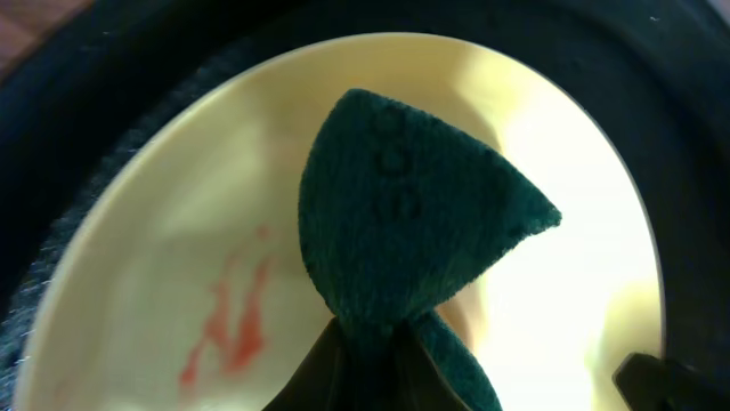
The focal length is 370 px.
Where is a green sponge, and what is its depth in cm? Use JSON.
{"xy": [419, 206], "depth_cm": 8.2}
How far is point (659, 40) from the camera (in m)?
0.152
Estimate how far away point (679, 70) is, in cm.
15.9
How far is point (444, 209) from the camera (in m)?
0.083
